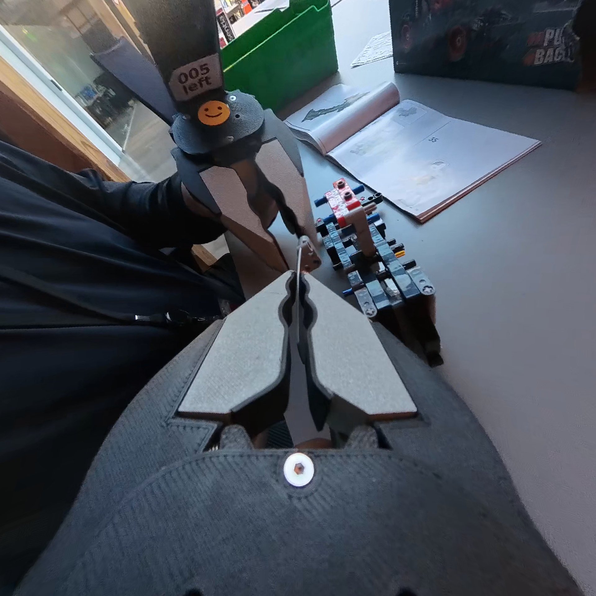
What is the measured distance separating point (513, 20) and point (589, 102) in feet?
0.364

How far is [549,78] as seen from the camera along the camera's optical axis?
9.86 inches

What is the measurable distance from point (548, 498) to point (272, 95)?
2.093 ft

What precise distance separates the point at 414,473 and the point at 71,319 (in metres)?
0.314

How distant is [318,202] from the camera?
0.635 feet

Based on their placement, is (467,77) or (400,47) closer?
(467,77)

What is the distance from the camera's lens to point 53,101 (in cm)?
358.4

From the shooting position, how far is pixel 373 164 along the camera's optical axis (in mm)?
305

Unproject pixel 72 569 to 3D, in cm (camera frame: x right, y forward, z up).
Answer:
(-3.5, 3.9, -4.2)

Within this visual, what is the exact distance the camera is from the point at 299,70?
474mm

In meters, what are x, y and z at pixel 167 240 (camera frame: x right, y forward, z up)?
(-0.198, 0.380, 0.088)

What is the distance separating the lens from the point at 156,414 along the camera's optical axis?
0.064m

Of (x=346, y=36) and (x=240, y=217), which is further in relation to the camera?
(x=346, y=36)

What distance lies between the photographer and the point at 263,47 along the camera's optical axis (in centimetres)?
42.7

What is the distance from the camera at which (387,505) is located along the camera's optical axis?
1.78 inches

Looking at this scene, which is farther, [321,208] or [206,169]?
[321,208]

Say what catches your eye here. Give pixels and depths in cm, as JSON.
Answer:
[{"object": "dark box", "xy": [483, 42], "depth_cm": 27.8}, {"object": "green bin", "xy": [283, 48], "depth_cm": 43.9}, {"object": "open instruction booklet", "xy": [419, 155], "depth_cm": 28.1}]

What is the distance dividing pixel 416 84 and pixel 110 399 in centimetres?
54.9
